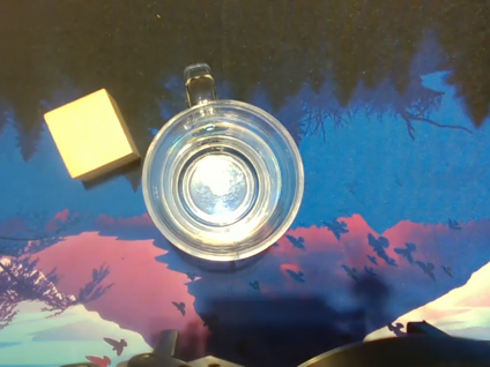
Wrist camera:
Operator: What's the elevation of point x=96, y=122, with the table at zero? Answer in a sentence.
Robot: It's 1.9 inches up.
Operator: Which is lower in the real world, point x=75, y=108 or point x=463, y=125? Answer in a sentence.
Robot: It's point x=463, y=125.
